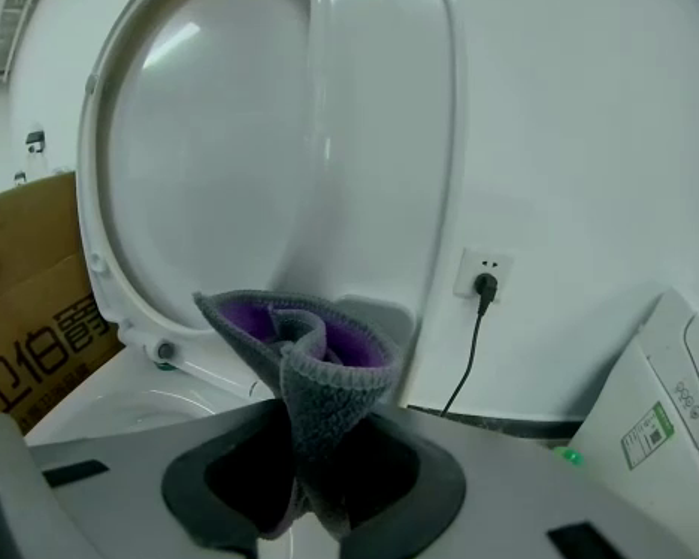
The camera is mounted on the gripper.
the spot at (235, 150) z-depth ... 11.9 cm
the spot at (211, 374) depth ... 18.1 cm
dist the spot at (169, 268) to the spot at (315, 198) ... 15.5 cm
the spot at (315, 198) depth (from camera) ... 11.3 cm
